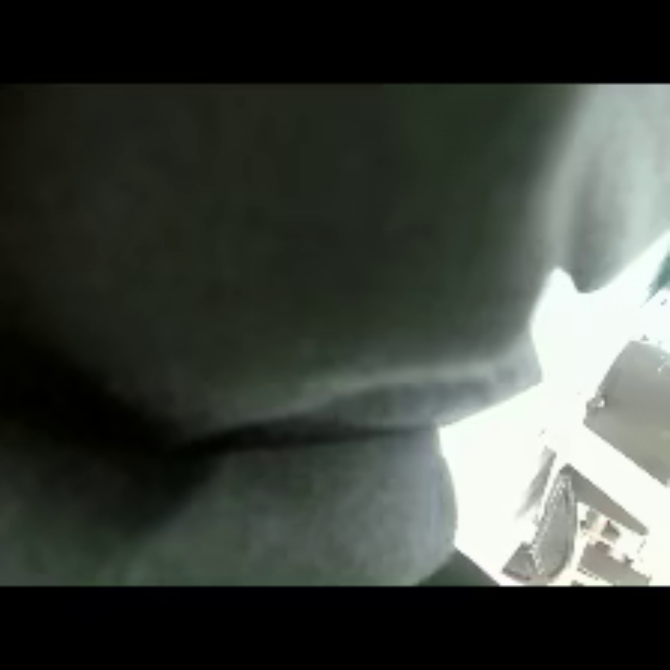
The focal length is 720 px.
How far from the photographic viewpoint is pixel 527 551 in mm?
622

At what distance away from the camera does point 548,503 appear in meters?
0.62

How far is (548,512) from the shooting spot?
621mm

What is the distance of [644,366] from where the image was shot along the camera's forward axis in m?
0.58

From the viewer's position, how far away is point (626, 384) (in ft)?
1.92

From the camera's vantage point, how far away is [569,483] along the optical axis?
626mm

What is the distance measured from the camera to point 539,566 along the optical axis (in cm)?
61.5

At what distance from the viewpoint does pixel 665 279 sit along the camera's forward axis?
0.61m
